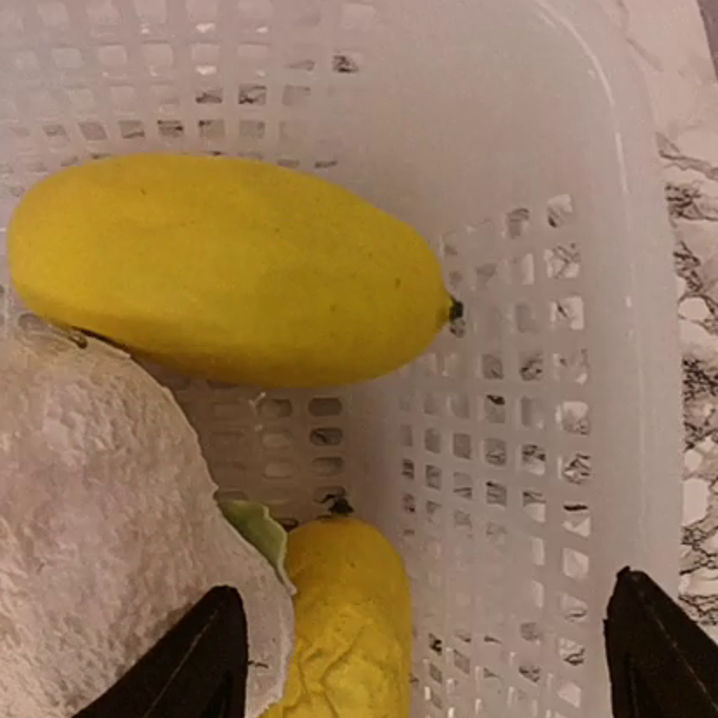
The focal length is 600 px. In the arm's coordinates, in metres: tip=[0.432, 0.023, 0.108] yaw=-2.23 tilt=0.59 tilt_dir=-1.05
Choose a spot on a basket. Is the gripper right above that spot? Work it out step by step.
Basket: pixel (567, 215)
Going straight down, the gripper lands at: (354, 518)
Offset right in the picture: about 0.033 m
Offset up in the picture: about 0.073 m
Picture right, in the arm's axes = (cos(yaw), sin(yaw)) = (cos(-2.23), sin(-2.23)) = (-0.612, -0.790)
Picture up, in the arm's axes = (-sin(yaw), cos(yaw)) = (0.790, -0.612)
Move = offset right * picture right + offset up * picture up = 0.033 * (-0.612, -0.790) + 0.073 * (0.790, -0.612) = (0.037, -0.071) m
Goal = tip + move = (0.432, 0.023) + (0.037, -0.071) = (0.469, -0.048) m
Length of the move = sqrt(0.037^2 + (-0.071)^2) = 0.080 m
Lined up (within 0.02 m)? 0.080 >= 0.02, so no
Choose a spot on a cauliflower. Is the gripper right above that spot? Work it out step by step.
Cauliflower: pixel (30, 543)
Going straight down, the gripper lands at: (354, 518)
Offset right in the picture: about -0.068 m
Offset up in the picture: about 0.012 m (as if seen from straight overhead; perspective puts the point's pixel below the landing spot)
Picture right, in the arm's axes = (cos(yaw), sin(yaw)) = (cos(-2.23), sin(-2.23)) = (-0.612, -0.790)
Picture up, in the arm's axes = (-sin(yaw), cos(yaw)) = (0.790, -0.612)
Move = offset right * picture right + offset up * picture up = -0.068 * (-0.612, -0.790) + 0.012 * (0.790, -0.612) = (0.051, 0.046) m
Goal = tip + move = (0.432, 0.023) + (0.051, 0.046) = (0.483, 0.069) m
Length of the move = sqrt(0.051^2 + 0.046^2) = 0.069 m
Lined up (within 0.02 m)? 0.069 >= 0.02, so no
